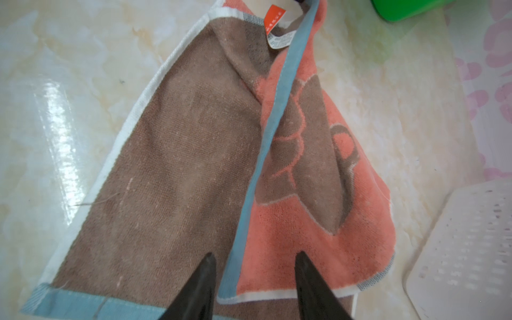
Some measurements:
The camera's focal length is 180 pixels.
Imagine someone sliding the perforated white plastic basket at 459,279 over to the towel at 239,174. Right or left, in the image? left
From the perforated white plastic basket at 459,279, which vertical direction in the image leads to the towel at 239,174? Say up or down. up
